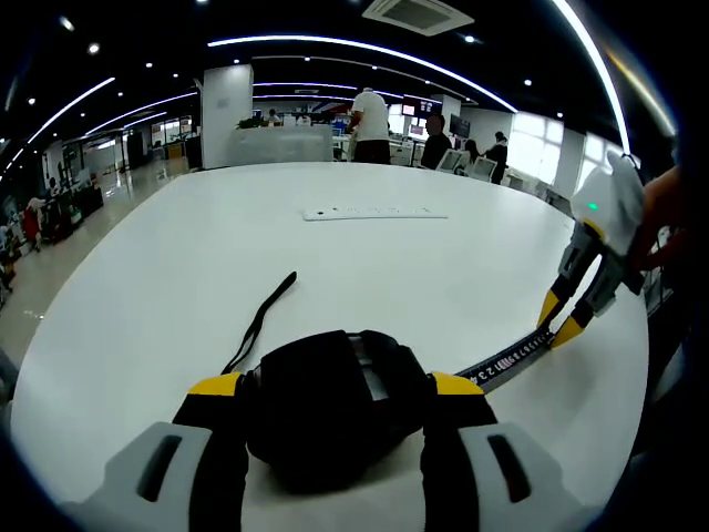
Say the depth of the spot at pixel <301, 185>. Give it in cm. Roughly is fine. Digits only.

56

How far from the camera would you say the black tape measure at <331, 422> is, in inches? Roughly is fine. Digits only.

3

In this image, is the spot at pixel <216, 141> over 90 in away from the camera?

Yes

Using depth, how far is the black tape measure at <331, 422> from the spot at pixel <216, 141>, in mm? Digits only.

5740

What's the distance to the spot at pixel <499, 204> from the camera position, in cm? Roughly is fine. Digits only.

69

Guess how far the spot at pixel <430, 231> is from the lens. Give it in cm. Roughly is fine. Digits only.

39

